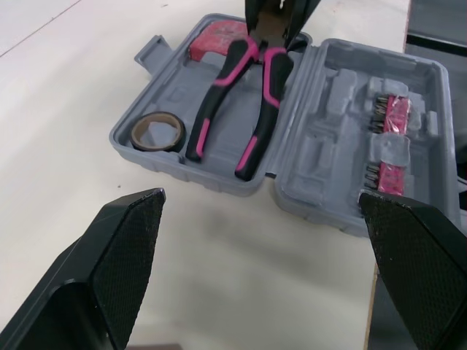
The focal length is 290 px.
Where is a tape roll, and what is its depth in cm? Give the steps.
Position in the image: (140, 129)
Endpoints: (131, 131), (184, 131)
Size in pixels = 184 − 131 = 53 px
True size ≈ 4.1 cm
Depth = focal length × true size / size in pixels = 290 × 4.1 / 53 = 22.4 cm
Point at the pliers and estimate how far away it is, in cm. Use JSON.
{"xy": [274, 21], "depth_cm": 21.5}
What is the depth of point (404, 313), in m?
0.075
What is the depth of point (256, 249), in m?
0.185
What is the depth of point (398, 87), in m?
0.251
